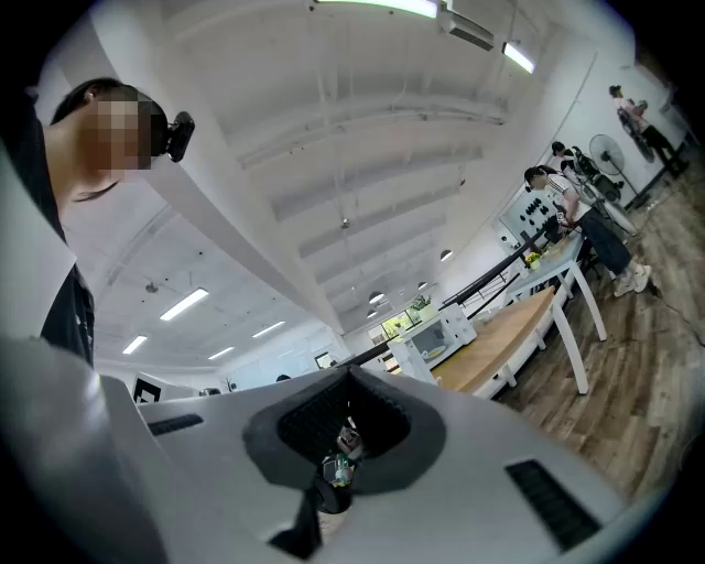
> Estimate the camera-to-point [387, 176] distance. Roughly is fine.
2.8 m
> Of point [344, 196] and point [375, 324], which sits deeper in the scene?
point [375, 324]
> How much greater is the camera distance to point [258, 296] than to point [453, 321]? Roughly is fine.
2.9 m
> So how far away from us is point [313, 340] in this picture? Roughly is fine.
5.6 m
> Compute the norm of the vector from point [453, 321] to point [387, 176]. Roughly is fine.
3.0 m
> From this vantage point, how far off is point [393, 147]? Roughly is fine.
2.4 m
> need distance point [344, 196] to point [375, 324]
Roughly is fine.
4.6 m
